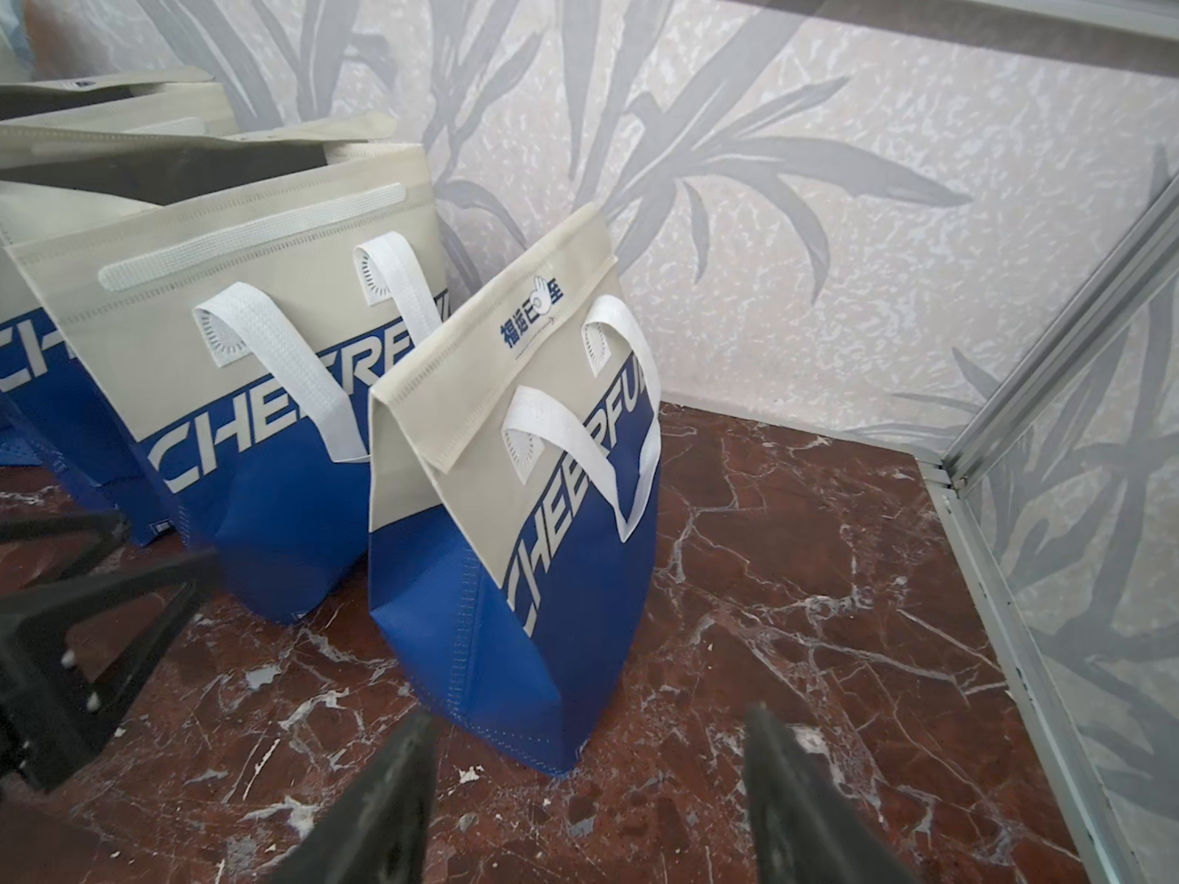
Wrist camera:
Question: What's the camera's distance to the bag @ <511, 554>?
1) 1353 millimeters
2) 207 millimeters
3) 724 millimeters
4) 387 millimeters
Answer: 2

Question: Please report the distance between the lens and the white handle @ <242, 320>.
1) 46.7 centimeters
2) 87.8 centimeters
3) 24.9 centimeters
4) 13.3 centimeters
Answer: 3

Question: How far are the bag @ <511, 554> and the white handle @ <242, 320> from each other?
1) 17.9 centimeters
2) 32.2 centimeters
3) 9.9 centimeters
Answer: 1

